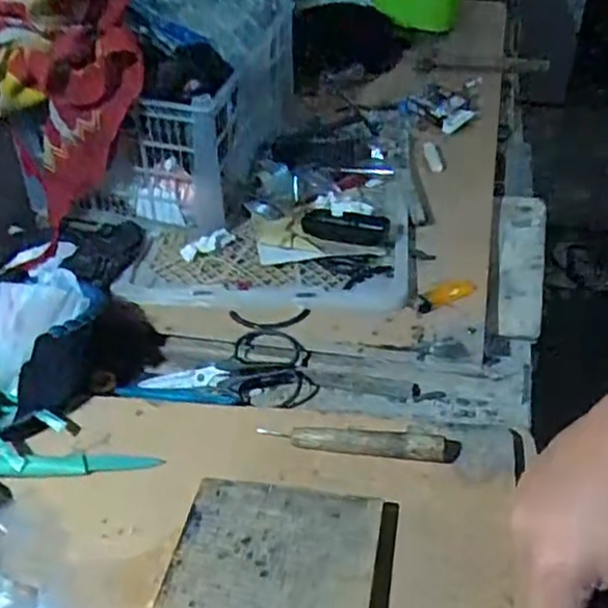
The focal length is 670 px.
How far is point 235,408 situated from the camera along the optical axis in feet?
2.261

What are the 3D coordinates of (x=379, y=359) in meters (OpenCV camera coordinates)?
(0.082, 0.060, 0.724)

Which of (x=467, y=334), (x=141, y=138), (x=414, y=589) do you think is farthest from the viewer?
(x=141, y=138)

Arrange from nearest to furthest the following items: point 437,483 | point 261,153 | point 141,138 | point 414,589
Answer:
point 414,589, point 437,483, point 141,138, point 261,153

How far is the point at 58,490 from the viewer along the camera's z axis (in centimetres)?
63.7

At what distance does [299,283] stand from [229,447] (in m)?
0.240

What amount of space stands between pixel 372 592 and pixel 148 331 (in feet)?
1.314

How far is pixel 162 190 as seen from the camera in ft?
2.870

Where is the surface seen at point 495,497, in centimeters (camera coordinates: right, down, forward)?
(16.8, 17.0, 58.3)

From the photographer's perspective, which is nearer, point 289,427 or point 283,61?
point 289,427

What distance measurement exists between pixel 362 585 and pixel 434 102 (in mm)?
861

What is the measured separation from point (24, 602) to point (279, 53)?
785mm

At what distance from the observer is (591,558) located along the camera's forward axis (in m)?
0.277

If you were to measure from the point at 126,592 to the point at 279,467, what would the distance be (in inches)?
6.57

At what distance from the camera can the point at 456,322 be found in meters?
0.741

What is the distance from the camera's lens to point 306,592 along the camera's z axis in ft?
1.659

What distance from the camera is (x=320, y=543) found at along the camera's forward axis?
0.539 m

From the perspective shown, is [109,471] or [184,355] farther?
[184,355]

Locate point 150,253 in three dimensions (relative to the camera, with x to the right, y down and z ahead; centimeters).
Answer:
(-19.6, -6.5, 87.3)

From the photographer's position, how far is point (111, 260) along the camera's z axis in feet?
2.704

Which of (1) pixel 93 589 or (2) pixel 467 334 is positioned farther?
(2) pixel 467 334

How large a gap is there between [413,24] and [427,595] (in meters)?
1.216

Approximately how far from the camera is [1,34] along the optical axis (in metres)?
0.743
